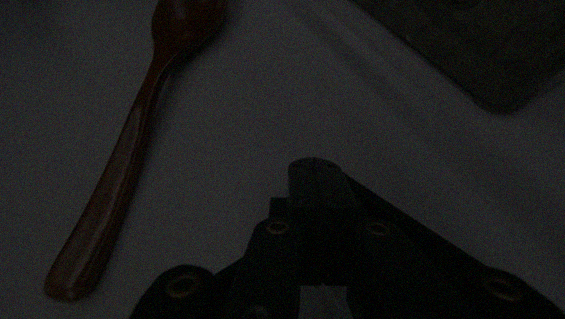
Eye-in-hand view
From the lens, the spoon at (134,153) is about 12.2 cm away.
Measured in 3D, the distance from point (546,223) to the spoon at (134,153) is 15.8 cm.
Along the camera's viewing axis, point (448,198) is 10.7 cm out.
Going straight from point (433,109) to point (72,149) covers 16.7 cm.
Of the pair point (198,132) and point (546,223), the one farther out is point (198,132).
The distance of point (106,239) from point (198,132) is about 5.7 cm.
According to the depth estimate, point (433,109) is 12.6 cm from the camera.
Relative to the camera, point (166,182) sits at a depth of 12.3 cm.
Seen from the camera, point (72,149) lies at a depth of 13.6 cm.
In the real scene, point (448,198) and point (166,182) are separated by 11.2 cm, point to point.
